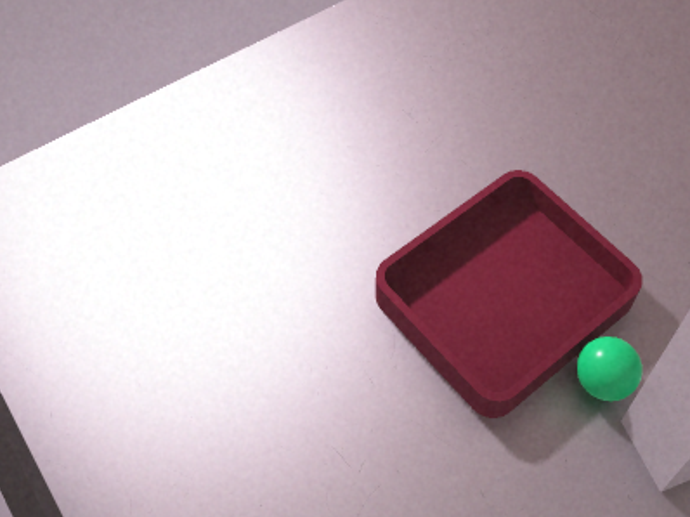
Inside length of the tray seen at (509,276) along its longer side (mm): 187
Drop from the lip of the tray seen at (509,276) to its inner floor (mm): 31
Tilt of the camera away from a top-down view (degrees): 30
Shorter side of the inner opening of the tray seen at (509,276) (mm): 160
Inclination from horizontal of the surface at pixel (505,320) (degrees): 0
